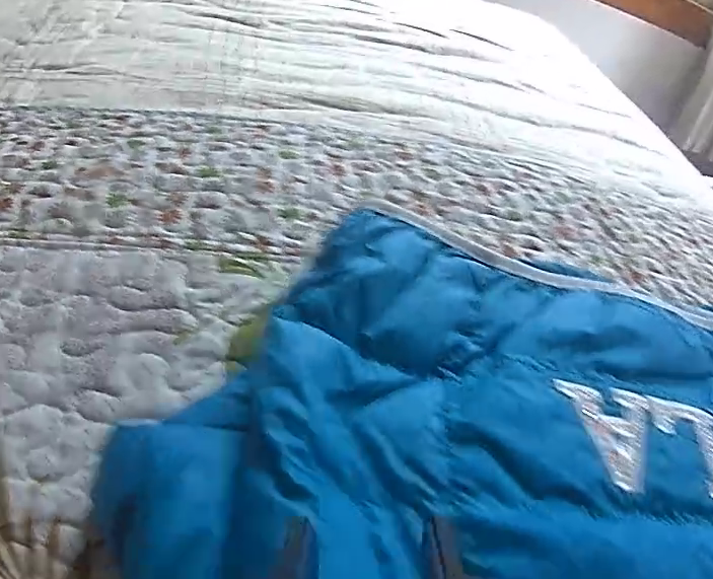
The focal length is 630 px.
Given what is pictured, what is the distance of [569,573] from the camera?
0.518 ft

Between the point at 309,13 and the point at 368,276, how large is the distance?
58.2 centimetres

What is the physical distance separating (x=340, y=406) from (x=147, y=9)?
0.613 meters

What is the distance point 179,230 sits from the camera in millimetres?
329

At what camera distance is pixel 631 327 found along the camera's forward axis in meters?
0.254

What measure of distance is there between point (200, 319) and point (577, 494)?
0.183m

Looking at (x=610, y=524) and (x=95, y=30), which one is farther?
(x=95, y=30)

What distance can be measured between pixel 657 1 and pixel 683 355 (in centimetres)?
194.3

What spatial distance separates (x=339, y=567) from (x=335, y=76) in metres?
0.487

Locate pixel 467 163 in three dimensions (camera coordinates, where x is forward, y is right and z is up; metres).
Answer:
(0.455, 0.081, 0.095)

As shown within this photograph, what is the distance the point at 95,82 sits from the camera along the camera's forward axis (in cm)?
46.0

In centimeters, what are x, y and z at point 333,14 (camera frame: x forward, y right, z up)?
(71.9, -2.9, 34.2)

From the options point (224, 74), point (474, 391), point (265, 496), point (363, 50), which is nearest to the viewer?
point (265, 496)

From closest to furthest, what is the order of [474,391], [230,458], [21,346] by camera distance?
[230,458], [474,391], [21,346]

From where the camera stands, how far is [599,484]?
7.28 inches

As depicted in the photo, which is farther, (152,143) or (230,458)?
(152,143)

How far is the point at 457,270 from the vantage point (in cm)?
25.4

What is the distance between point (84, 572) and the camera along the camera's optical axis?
181 mm

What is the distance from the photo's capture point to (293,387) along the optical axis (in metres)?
0.187

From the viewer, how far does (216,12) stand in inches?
25.69

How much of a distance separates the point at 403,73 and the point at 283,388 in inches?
19.25

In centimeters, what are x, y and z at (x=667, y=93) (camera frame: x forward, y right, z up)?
(189.6, 105.5, 71.3)

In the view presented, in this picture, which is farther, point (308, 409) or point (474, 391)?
point (474, 391)
